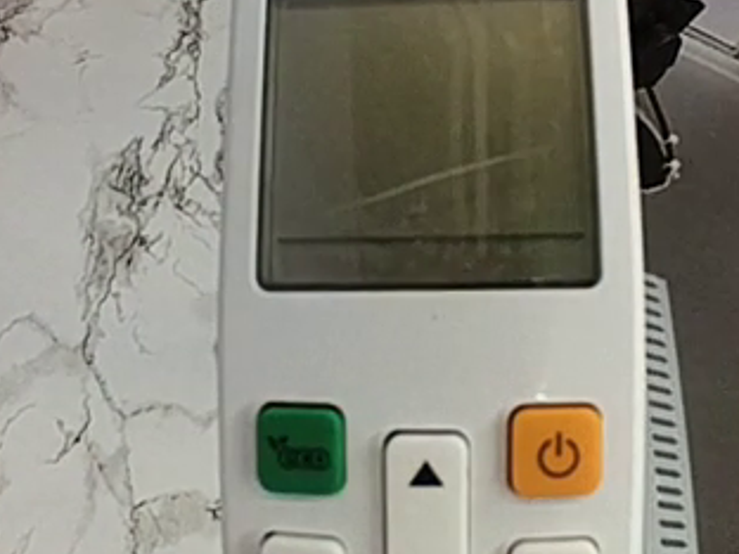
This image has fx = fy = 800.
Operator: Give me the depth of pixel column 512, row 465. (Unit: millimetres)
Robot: That's 78 millimetres.
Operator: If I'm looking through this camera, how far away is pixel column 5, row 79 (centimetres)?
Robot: Around 40.5 centimetres.
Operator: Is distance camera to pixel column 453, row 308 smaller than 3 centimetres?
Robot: No.
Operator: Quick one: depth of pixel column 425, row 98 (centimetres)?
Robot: Roughly 8.3 centimetres from the viewpoint.
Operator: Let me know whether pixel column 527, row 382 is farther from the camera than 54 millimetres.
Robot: Yes.
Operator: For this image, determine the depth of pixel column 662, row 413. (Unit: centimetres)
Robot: Its depth is about 44.1 centimetres.
